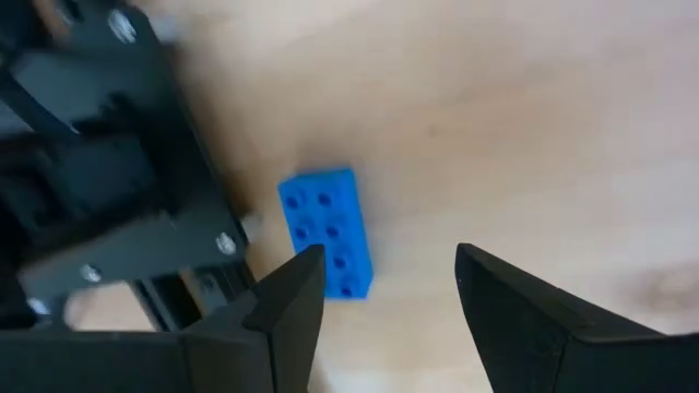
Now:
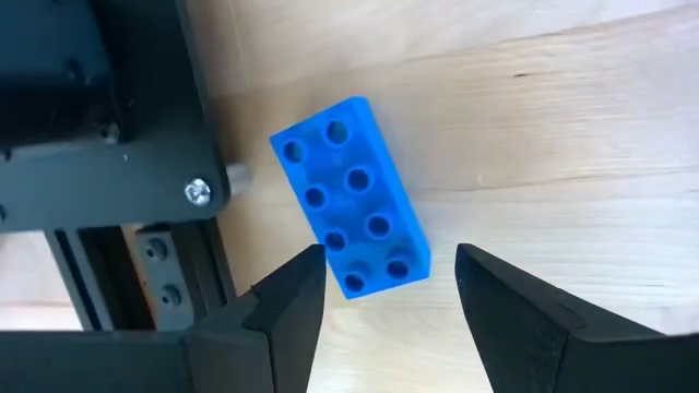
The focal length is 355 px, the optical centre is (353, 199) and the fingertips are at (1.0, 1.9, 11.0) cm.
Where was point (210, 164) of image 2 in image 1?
[229, 222]
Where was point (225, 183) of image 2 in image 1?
[242, 233]
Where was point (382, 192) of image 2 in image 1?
[345, 241]
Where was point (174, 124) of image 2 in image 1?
[202, 207]
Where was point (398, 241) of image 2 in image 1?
[349, 273]
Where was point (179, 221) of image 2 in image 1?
[217, 267]
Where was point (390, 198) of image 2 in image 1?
[349, 245]
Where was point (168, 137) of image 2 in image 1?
[200, 215]
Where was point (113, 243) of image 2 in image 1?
[176, 285]
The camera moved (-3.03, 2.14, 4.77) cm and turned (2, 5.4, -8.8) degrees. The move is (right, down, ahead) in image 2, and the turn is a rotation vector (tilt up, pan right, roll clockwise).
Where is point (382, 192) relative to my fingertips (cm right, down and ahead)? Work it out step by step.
Same point in image 1: (345, 241)
Lens distortion: small
With the camera's turn undone = (345, 241) rotated by (-2, -5.4, 8.8) degrees = (304, 250)
Shift in x = 304 − 382 = -78 px
Pixels from centre = 304 − 353 = -49 px
Depth = (focal length × move right − pixels from centre × move ahead) ÷ shift = (355 × (-3.03) − (-49) × 4.77) ÷ (-78) = (-1075.65 − (-233.73)) ÷ (-78) = -841.92 ÷ (-78) = 10.8 cm
Right of the camera = (x − centre x) × depth ÷ focal length = (382 − 353) × 10.8 ÷ 355 = 0.9 cm
Down from the camera = (y − centre y) × depth ÷ focal length = (192 − 199) × 10.8 ÷ 355 = -0.2 cm
Offset = (right, down, depth) − fingertips = (0.9, -0.2, 10.8) − (1.0, 1.9, 11.0) = (-0.1, -2.1, -0.2) cm
Between the fingers? no
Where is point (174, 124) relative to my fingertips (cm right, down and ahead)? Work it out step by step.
Same point in image 1: (202, 207)
Lens distortion: small
With the camera's turn undone = (202, 207) rotated by (-2, -5.4, 8.8) degrees = (160, 193)
Shift in y = 193 − 124 = 69 px
Pixels from centre = 193 − 199 = -6 px
Depth = (focal length × move down − pixels from centre × move ahead) ÷ shift = (355 × 2.14 − (-6) × 4.77) ÷ 69 = (759.7 − (-28.62)) ÷ 69 = 788.32 ÷ 69 = 11.4 cm
Right of the camera = (x − centre x) × depth ÷ focal length = (174 − 353) × 11.4 ÷ 355 = -5.7 cm
Down from the camera = (y − centre y) × depth ÷ focal length = (124 − 199) × 11.4 ÷ 355 = -2.4 cm
Offset = (right, down, depth) − fingertips = (-5.7, -2.4, 11.4) − (1.0, 1.9, 11.0) = (-6.7, -4.3, 0.4) cm
Between the fingers? no
